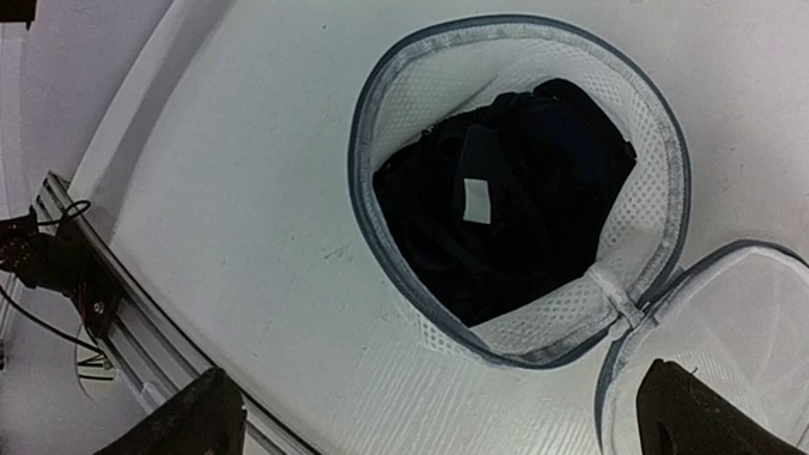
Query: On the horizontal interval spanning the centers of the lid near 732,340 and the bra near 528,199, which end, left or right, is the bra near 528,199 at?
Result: Left.
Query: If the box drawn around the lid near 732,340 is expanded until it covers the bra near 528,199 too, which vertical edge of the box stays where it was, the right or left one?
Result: Right.
